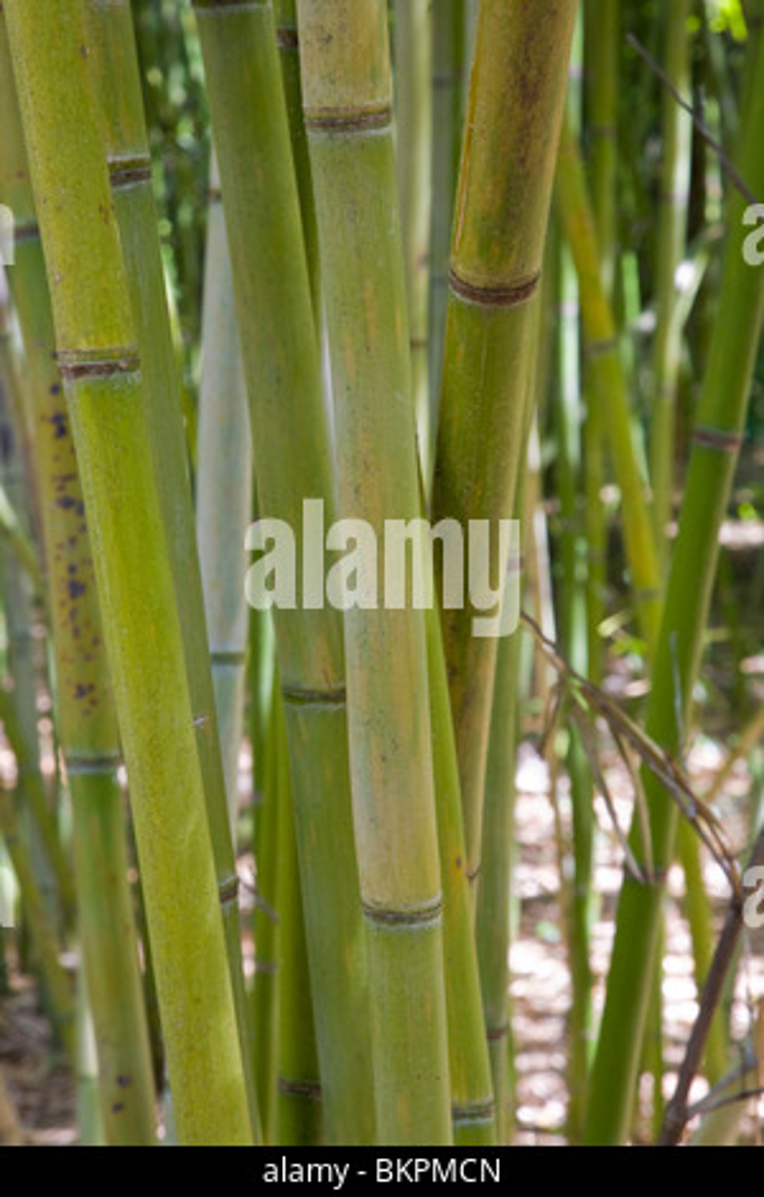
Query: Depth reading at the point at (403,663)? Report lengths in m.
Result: 1.42 m
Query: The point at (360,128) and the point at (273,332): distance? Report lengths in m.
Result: 0.20 m
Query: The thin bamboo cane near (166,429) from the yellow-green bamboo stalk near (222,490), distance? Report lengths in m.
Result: 0.27 m
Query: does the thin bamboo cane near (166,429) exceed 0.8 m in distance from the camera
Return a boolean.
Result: true
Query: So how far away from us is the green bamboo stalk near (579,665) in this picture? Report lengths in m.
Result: 3.10 m
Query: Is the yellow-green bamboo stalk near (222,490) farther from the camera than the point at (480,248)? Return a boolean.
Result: true
